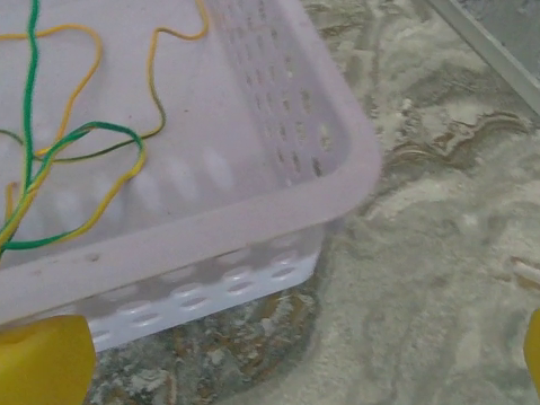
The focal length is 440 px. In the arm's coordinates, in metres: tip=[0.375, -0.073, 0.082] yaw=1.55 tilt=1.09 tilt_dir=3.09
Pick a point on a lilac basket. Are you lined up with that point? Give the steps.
Lilac basket: at (315, 122)
Where the gripper would land, going straight down: (300, 394)
Error right in the picture: about 0.004 m
Error up in the picture: about 0.066 m
Picture right, in the arm's axes = (cos(yaw), sin(yaw)) = (cos(1.55), sin(1.55)) = (0.021, 1.000)
Picture up, in the arm's axes = (-sin(yaw), cos(yaw)) = (-1.000, 0.021)
Move = error right * picture right + error up * picture up = 0.004 * (0.021, 1.000) + 0.066 * (-1.000, 0.021) = (-0.066, 0.005) m
New position = tip + move = (0.375, -0.073) + (-0.066, 0.005) = (0.309, -0.068) m
Length of the move = sqrt((-0.066)^2 + 0.005^2) = 0.066 m
Lined up (within 0.02 m)? 0.066 >= 0.02, so no
